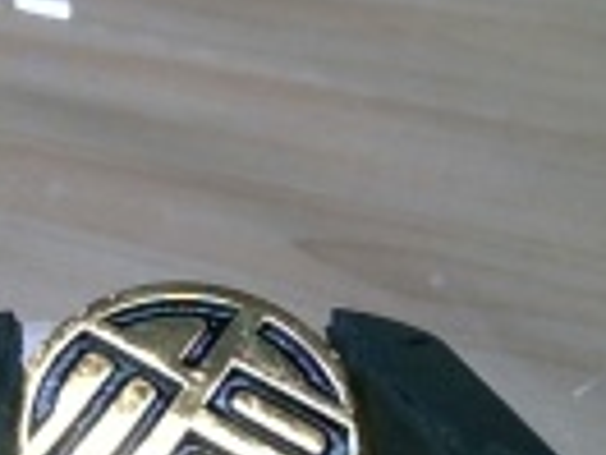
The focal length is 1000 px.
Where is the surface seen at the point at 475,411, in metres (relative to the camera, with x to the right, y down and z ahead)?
(0.013, 0.015, 0.084)

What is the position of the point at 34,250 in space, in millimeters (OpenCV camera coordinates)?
(-54, 4, 198)

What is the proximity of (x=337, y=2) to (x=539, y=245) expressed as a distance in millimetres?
83

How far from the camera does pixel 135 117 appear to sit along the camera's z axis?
0.226 m

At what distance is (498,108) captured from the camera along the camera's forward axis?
247 millimetres

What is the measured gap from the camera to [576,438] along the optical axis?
0.192 meters

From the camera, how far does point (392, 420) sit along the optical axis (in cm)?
8.7

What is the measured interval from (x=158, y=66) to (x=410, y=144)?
6.1cm

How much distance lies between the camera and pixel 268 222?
0.213 metres

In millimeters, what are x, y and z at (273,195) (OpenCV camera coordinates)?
(-7, -7, 218)

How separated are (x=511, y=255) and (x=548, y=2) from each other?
0.086 meters

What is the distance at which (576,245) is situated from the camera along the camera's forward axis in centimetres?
22.3

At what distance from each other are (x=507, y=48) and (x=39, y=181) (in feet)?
0.393

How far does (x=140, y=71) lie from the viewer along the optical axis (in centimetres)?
23.6

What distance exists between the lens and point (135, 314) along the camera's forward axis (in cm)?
9.8

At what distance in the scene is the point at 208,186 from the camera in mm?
217
